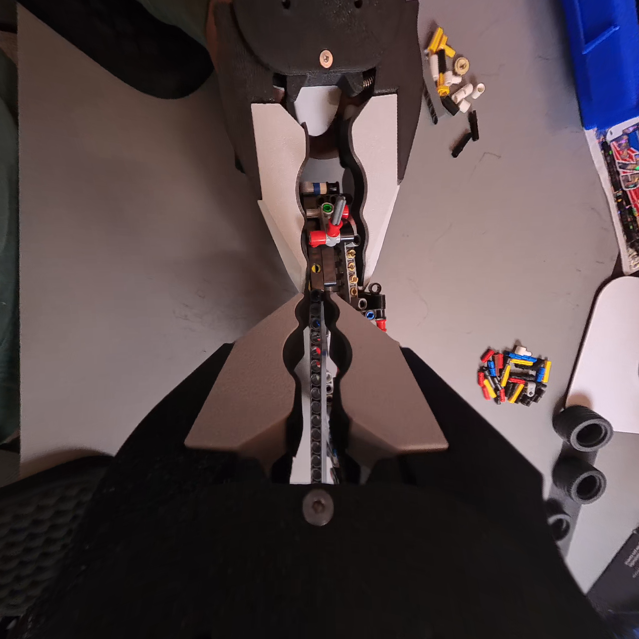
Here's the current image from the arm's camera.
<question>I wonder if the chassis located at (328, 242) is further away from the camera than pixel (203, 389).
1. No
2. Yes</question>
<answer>2. Yes</answer>
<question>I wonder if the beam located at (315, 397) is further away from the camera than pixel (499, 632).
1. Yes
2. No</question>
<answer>1. Yes</answer>
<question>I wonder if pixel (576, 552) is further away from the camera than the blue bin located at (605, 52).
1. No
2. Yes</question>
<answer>2. Yes</answer>
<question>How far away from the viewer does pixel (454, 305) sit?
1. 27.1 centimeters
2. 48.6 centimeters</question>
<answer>1. 27.1 centimeters</answer>
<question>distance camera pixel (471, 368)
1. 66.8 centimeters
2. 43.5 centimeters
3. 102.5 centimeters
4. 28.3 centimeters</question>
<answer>4. 28.3 centimeters</answer>
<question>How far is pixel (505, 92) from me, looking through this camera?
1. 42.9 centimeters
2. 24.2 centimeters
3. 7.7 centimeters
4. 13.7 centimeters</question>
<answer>2. 24.2 centimeters</answer>
